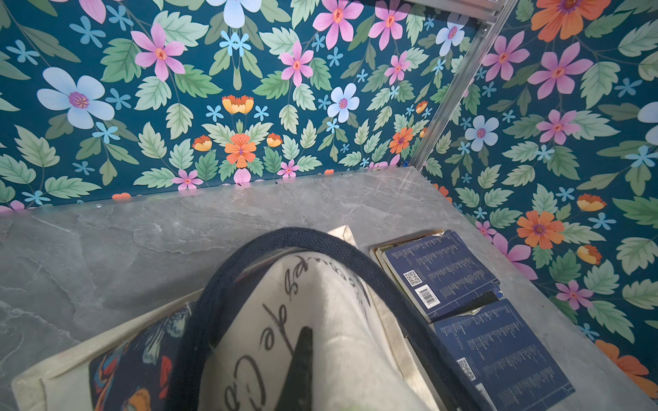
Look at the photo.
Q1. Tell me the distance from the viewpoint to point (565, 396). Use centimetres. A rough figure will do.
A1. 33

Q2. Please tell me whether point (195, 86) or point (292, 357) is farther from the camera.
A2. point (195, 86)

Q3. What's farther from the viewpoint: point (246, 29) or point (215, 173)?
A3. point (215, 173)

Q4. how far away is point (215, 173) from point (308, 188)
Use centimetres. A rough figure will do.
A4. 23

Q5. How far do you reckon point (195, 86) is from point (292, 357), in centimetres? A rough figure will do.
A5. 49

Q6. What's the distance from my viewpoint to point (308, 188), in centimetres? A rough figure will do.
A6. 60

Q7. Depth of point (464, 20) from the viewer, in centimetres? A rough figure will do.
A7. 54

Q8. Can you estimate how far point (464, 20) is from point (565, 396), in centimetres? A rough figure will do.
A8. 70

